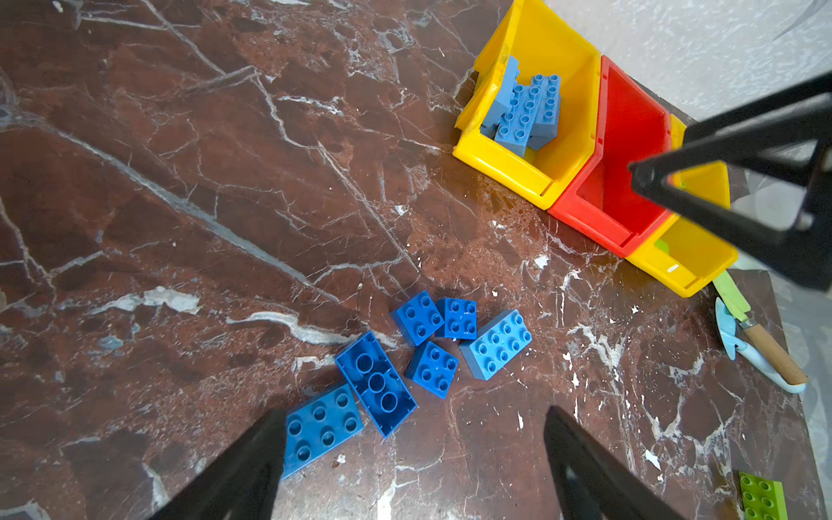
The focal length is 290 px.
Comparing the red container at (x=596, y=219) with the small dark blue lego at (x=362, y=362), the object closer to the gripper's fingertips is the small dark blue lego.
Carrying the small dark blue lego at (x=362, y=362) to the light blue lego at (x=504, y=338) means a horizontal move to the right in the frame.
The way the light blue lego at (x=504, y=338) must go, vertically in the frame, to land at the red container at (x=596, y=219) is up.
